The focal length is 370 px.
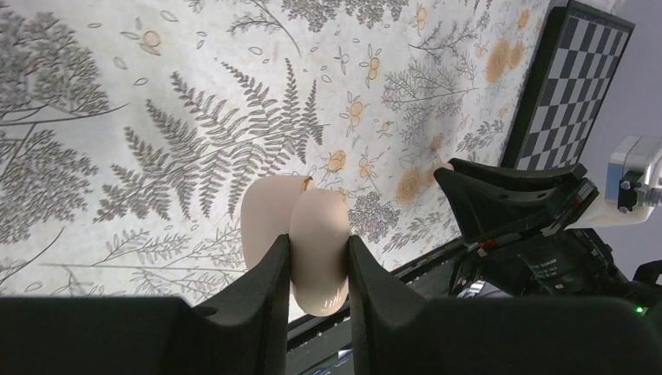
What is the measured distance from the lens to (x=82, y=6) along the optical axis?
0.526 ft

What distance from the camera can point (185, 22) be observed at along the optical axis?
7.47 inches

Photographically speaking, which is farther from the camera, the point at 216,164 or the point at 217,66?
the point at 216,164

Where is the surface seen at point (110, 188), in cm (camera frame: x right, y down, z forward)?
(-11.7, 0.1, 19.6)

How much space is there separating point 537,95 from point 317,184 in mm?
339

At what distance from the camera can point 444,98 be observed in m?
0.369

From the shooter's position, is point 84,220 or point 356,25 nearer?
point 84,220

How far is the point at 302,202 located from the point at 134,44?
120mm

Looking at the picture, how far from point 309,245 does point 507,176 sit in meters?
0.278

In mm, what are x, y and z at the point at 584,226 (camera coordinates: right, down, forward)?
(195, 30, 285)

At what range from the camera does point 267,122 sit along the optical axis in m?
0.245

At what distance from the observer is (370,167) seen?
0.335 m

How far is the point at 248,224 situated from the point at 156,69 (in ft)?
0.324

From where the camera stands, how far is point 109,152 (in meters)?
0.189

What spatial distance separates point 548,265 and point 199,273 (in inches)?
10.91

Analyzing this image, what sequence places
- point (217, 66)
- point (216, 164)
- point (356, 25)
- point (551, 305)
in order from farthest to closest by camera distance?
point (356, 25)
point (216, 164)
point (217, 66)
point (551, 305)

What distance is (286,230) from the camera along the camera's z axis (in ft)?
0.502

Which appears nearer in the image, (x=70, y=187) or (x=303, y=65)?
(x=70, y=187)

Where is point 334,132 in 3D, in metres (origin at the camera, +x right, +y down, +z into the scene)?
(0.003, -0.042, 0.288)

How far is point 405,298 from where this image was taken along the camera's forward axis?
84 millimetres

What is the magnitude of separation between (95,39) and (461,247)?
50.7 centimetres

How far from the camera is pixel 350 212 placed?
0.341 meters

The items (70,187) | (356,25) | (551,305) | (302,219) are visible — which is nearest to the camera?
(551,305)
